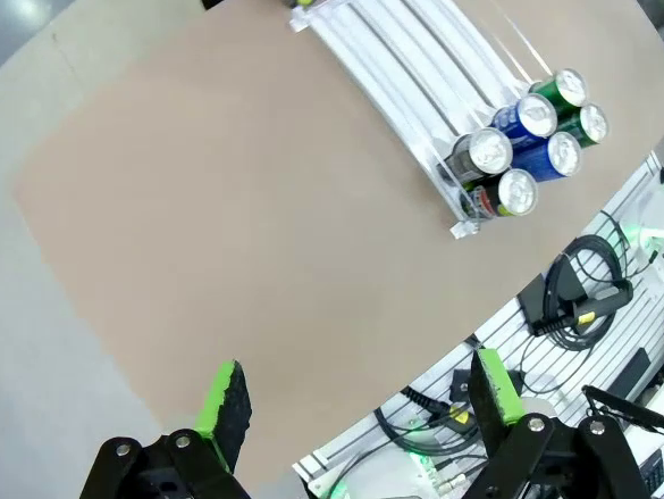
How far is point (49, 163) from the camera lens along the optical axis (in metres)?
0.49

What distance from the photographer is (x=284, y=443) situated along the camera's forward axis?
1.737 feet

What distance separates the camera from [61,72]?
1.30 metres

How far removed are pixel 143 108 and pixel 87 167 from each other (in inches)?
4.46

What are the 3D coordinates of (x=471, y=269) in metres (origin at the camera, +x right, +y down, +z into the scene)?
(0.195, 0.028, 0.552)

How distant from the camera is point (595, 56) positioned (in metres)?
0.57

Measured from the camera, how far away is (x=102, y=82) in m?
1.32

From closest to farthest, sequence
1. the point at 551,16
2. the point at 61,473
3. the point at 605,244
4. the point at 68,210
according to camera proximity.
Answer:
1. the point at 68,210
2. the point at 551,16
3. the point at 605,244
4. the point at 61,473

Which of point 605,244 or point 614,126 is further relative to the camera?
point 605,244

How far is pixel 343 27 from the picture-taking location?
520 mm

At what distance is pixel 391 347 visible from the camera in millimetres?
542

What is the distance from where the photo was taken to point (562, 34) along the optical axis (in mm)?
566

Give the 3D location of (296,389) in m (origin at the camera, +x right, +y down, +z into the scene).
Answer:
(-0.047, 0.187, 0.530)

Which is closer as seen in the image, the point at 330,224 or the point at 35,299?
the point at 330,224

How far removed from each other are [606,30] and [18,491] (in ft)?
8.51

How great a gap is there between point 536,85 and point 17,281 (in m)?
1.76

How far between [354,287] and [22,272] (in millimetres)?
1460

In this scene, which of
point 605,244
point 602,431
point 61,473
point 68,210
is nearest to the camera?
point 602,431

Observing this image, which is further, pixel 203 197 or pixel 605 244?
pixel 605 244

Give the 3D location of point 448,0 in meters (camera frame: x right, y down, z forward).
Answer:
(0.181, -0.384, 0.539)

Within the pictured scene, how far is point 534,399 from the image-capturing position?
0.71m

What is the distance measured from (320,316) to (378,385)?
0.13 meters

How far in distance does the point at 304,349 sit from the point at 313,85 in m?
0.35
